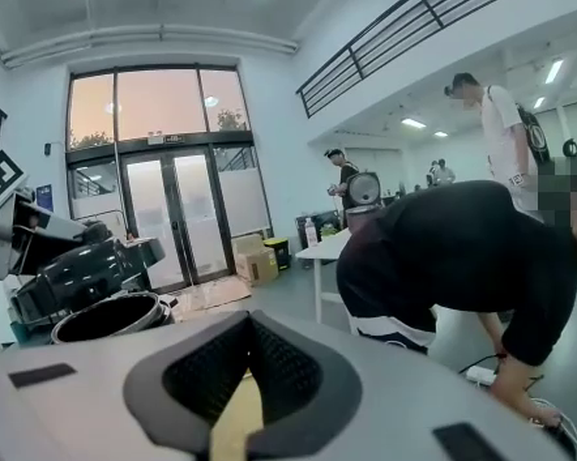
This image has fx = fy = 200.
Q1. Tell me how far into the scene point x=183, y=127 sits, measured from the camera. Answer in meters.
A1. 2.955 m

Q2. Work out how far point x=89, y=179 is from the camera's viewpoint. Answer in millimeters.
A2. 2140 mm

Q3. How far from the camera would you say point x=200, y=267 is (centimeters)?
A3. 317.6 cm

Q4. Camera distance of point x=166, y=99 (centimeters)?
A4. 276.3 cm

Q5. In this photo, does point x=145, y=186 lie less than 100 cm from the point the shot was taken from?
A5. nope

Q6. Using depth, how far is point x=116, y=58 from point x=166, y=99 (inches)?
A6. 51.6 in

